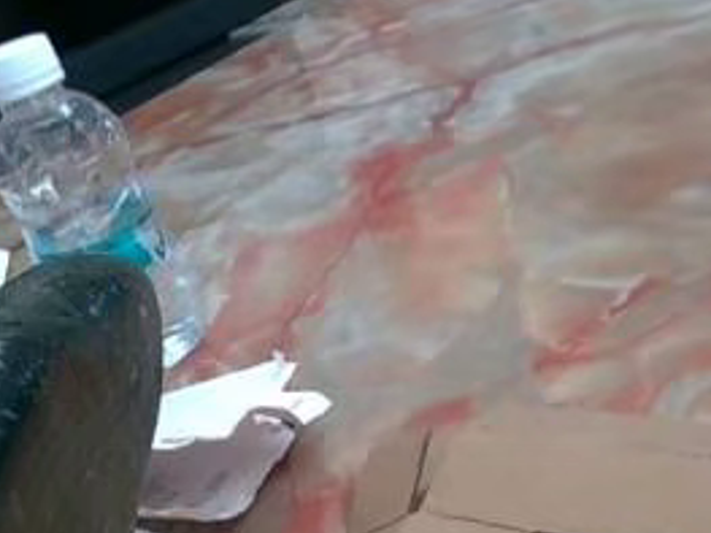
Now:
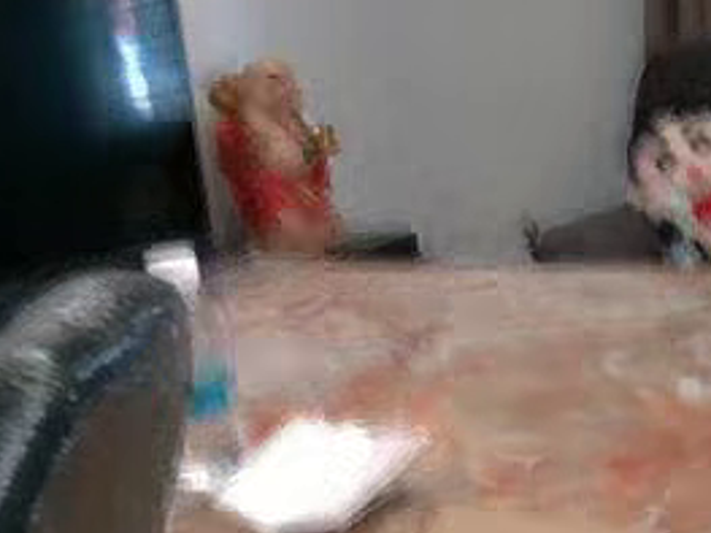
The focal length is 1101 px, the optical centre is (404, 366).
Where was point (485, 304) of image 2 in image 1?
[564, 15]
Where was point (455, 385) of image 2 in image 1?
[516, 157]
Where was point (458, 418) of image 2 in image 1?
[516, 216]
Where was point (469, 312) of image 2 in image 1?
[543, 31]
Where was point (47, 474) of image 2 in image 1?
on the gripper
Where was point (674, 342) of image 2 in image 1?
out of view
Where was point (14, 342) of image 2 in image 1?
on the gripper
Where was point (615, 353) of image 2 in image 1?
out of view
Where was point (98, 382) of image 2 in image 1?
on the gripper
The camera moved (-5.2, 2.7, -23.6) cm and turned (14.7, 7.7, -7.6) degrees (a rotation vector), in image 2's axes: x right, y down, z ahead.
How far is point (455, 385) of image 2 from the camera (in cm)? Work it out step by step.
In image 1: (516, 157)
Lens distortion: small
Without the rotation = (516, 157) rotated by (-14.7, -7.7, 7.6) degrees = (374, 449)
Parallax in x = 374 - 455 = -81 px
Pixels from centre = 374 - 404 = -30 px
Depth = (focal length * move right - pixels from centre * move ahead) / parallax = (1101 * (-5.2) - (-30) * (-23.6)) / (-81) = (-5725.2 - 708) / (-81) = -6433.2 / (-81) = 79.4 cm
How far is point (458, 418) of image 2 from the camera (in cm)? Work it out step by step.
In image 1: (516, 216)
Lens distortion: small
Without the rotation = (516, 216) rotated by (-14.7, -7.7, 7.6) degrees = (367, 506)
Parallax in x = 367 - 458 = -91 px
Pixels from centre = 367 - 404 = -37 px
Depth = (focal length * move right - pixels from centre * move ahead) / parallax = (1101 * (-5.2) - (-37) * (-23.6)) / (-91) = (-5725.2 - 873.2) / (-91) = -6598.4 / (-91) = 72.5 cm
